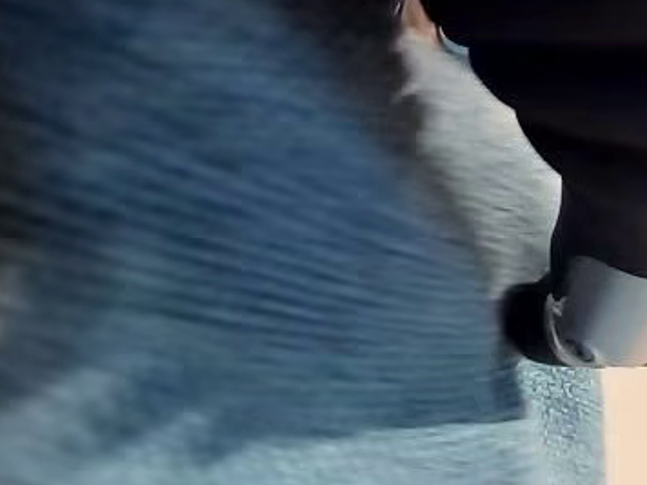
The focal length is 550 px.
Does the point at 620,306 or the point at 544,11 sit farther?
the point at 620,306

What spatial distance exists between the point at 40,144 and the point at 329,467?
0.271ft

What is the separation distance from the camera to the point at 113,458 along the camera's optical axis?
93mm

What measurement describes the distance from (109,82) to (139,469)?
0.218 feet

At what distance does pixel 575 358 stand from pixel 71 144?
4.36 inches

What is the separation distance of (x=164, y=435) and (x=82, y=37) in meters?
0.07

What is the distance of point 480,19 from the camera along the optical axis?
90mm

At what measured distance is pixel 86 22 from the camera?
99mm

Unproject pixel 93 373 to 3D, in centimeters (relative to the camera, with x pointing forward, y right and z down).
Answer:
(9.6, -3.8, 2.2)

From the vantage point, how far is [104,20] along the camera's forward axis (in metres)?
0.10

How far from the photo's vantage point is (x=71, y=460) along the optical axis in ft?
0.29

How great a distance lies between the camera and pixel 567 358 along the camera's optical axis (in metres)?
0.12

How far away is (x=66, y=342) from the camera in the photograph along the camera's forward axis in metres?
0.10

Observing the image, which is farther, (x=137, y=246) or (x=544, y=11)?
(x=137, y=246)

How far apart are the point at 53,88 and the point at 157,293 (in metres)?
0.04

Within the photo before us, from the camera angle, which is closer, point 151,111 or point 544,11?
point 544,11

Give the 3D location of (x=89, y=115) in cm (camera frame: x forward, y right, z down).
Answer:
(10.0, -4.1, -2.2)

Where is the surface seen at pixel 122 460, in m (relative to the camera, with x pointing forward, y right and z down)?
(0.094, -0.032, 0.035)

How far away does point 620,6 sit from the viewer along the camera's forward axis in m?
0.07

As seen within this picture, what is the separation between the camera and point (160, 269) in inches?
4.26
